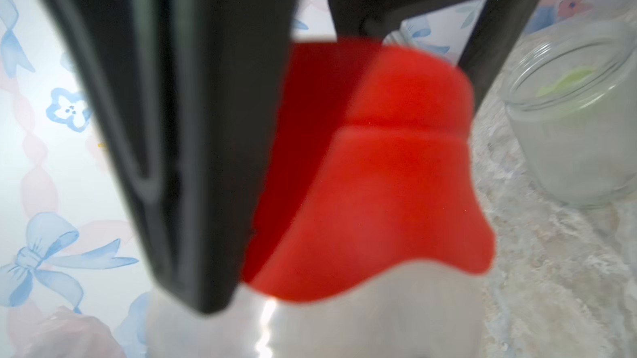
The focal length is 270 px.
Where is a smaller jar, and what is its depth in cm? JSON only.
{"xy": [575, 88], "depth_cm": 18.6}
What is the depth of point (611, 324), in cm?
20.1
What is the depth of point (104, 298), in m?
0.468
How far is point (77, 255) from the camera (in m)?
0.446
